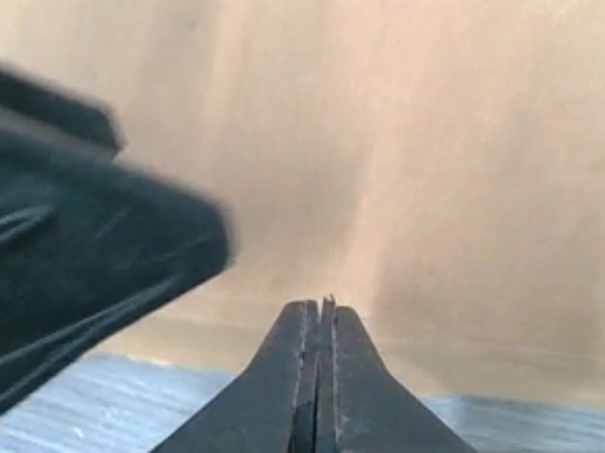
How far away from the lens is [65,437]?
0.29 m

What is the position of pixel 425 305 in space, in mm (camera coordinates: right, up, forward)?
(26, -17, 171)

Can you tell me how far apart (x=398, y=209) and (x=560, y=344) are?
0.147 feet

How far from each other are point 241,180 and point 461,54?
60mm

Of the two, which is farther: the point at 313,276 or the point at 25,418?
the point at 25,418

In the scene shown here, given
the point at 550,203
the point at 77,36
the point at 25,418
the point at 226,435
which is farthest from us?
the point at 25,418

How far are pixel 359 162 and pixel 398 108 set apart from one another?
15mm

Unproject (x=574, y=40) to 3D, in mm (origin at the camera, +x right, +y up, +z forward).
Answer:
(58, 39, 170)

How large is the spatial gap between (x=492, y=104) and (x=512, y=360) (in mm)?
55

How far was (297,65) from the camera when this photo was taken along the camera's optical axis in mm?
199

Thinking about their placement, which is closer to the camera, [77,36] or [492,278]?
[492,278]

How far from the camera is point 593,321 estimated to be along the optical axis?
156mm

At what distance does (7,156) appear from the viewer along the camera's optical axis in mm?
115

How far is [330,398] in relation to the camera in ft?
0.32

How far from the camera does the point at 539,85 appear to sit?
6.74 inches

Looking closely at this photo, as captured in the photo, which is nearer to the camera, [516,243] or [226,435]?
[226,435]

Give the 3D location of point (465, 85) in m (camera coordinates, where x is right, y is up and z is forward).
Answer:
(0.036, 0.031, 0.179)

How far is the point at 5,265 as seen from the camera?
12.0cm

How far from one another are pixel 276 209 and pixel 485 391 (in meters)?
0.08

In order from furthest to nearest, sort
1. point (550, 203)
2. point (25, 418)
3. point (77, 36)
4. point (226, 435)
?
point (25, 418), point (77, 36), point (550, 203), point (226, 435)

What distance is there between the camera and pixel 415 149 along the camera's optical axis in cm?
18.0

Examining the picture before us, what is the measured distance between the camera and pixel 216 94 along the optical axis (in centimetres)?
20.8
